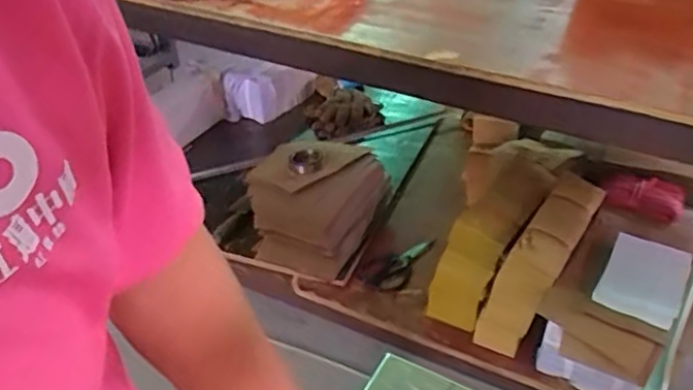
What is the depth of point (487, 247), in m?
1.123
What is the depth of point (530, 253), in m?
1.066
